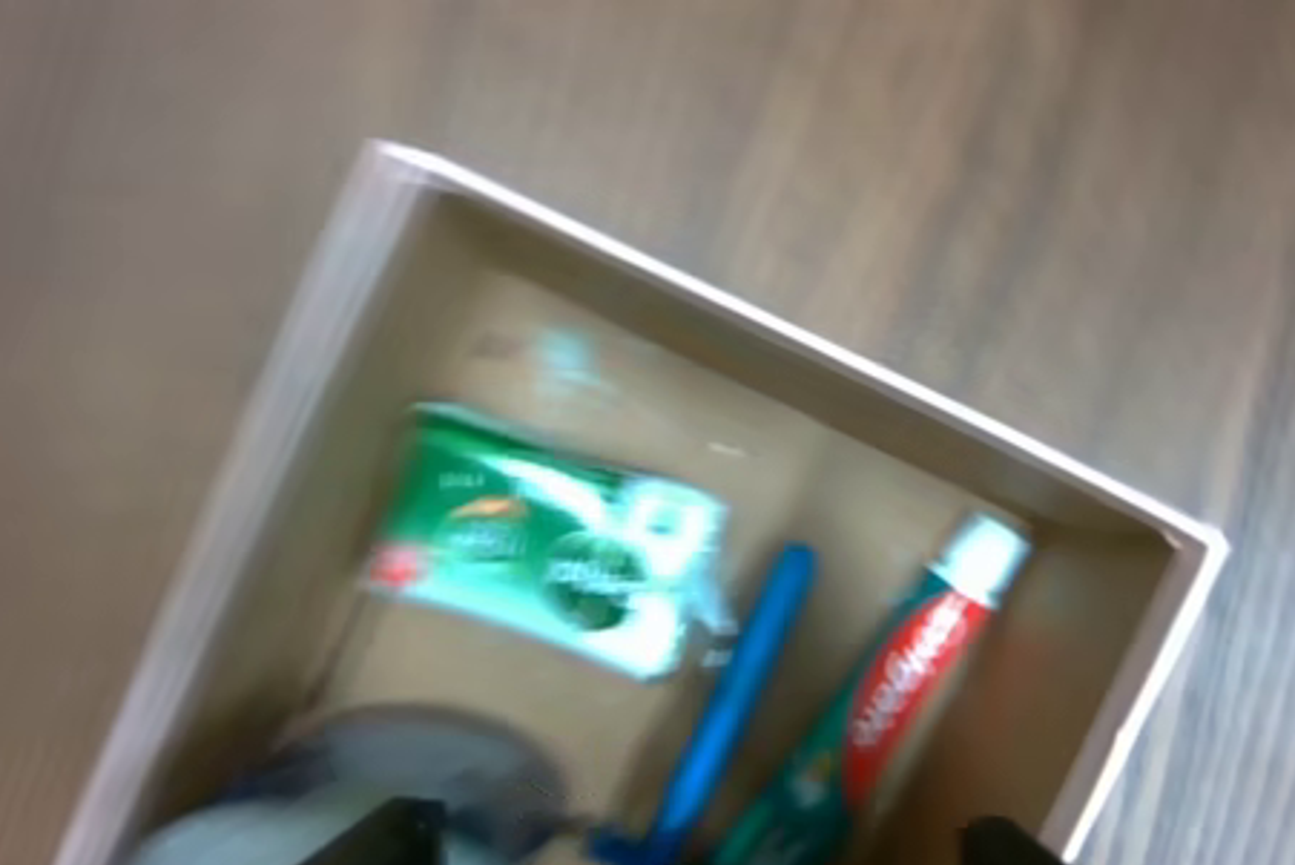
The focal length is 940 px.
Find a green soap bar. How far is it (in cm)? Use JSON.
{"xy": [541, 541], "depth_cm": 25.9}
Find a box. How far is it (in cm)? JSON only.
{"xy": [696, 389], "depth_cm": 28.5}
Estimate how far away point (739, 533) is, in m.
0.288
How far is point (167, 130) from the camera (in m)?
0.280
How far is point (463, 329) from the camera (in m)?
0.281
